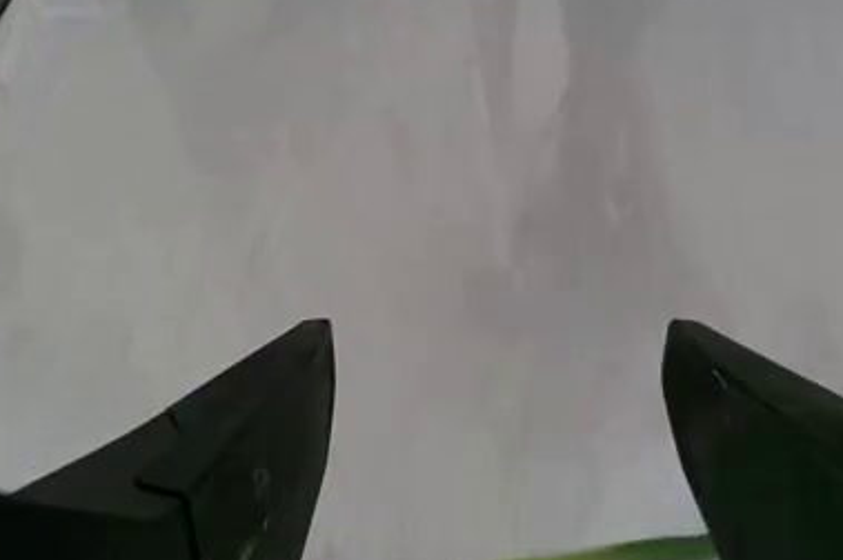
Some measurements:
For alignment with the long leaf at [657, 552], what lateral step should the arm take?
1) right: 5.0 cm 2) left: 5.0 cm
1) right: 5.0 cm
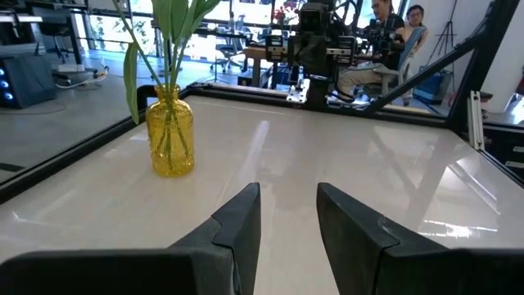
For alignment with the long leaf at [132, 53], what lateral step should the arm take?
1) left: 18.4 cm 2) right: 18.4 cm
1) left: 18.4 cm
